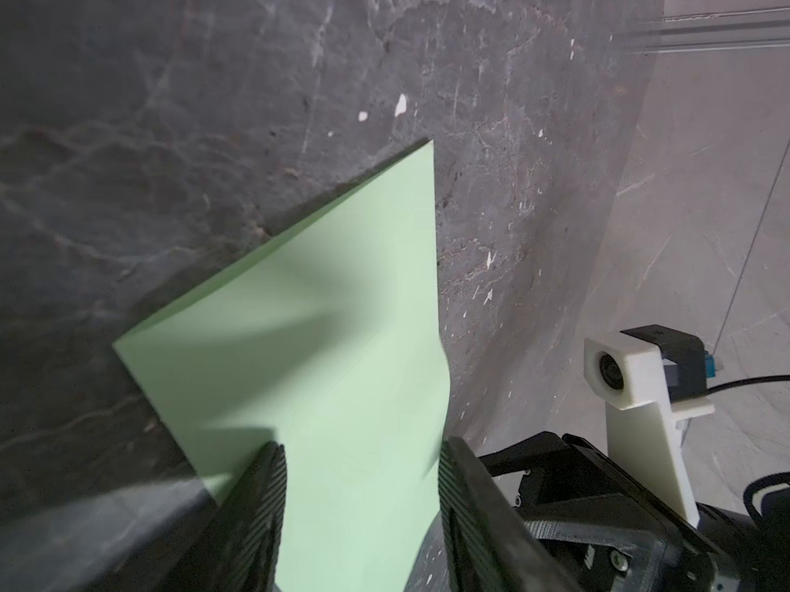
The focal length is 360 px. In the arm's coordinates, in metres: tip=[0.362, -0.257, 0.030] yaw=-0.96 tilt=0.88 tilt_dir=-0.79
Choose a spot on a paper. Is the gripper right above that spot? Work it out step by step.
Paper: pixel (321, 343)
Where the gripper would land: (310, 431)
Offset right in the image ≈ 0.005 m
Offset up in the image ≈ 0.026 m
Image right, in the arm's axes = (cos(yaw), sin(yaw)) = (cos(-0.96), sin(-0.96)) = (0.574, -0.819)
Image up, in the arm's axes = (-sin(yaw), cos(yaw)) = (0.819, 0.574)
Move = offset right · image right + offset up · image up = 0.005 · (0.574, -0.819) + 0.026 · (0.819, 0.574) = (0.024, 0.011) m
Goal = tip + move = (0.362, -0.257) + (0.024, 0.011) = (0.386, -0.246) m
Distance to move = √(0.024² + 0.011²) = 0.026 m
Lined up (within 0.02 m)? 0.026 ≥ 0.02, so no
